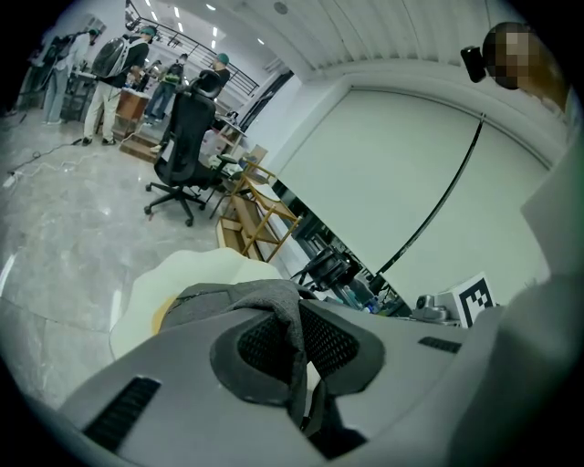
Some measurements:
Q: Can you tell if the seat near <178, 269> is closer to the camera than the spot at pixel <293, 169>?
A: Yep
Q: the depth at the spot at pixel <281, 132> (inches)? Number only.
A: 69
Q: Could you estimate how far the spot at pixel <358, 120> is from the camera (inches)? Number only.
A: 47
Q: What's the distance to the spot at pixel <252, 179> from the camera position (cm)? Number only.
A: 112
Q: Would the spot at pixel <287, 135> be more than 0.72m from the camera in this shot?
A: Yep
